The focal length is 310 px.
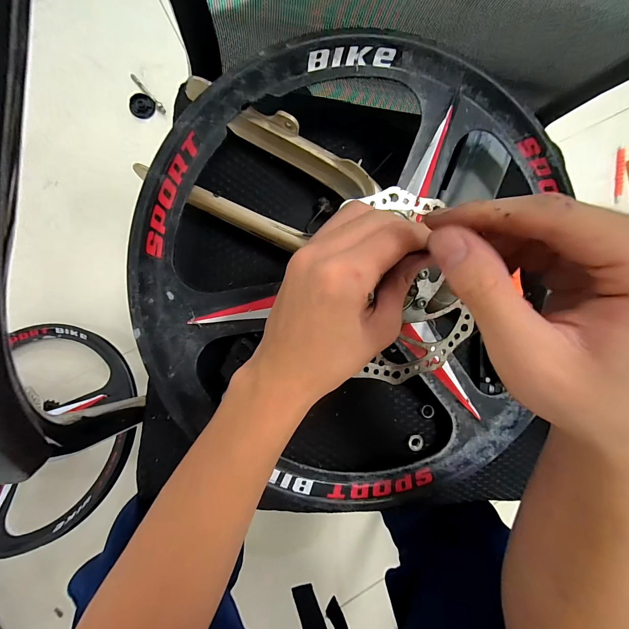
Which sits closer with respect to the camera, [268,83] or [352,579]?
[268,83]

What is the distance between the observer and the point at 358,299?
15.6cm

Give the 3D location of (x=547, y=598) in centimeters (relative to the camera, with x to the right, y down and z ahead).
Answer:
(13.3, 16.3, 17.9)

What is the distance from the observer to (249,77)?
0.242m

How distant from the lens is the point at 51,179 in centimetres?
68.4

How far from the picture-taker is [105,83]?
2.389 ft

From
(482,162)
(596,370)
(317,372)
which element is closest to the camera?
(596,370)

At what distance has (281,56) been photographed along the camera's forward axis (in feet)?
0.794

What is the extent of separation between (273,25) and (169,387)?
0.366 meters

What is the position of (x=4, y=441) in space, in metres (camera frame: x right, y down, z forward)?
(-0.128, 0.052, 0.129)

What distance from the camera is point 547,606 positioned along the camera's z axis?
7.07 inches

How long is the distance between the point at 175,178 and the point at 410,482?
1.144 feet

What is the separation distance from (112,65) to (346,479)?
98.5cm

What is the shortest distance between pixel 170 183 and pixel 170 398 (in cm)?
17.2

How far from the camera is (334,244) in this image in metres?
0.159

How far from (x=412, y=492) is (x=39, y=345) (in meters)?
0.781

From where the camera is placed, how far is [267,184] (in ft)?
1.080

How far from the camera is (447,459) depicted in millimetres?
321

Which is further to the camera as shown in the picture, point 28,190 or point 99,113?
point 99,113

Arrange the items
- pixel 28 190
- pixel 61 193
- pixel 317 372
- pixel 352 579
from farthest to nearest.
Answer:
pixel 352 579 > pixel 61 193 > pixel 28 190 > pixel 317 372

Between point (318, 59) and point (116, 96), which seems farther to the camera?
point (116, 96)

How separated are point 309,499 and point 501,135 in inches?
15.07

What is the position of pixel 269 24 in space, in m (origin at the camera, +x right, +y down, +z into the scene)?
(-0.046, -0.292, 0.315)
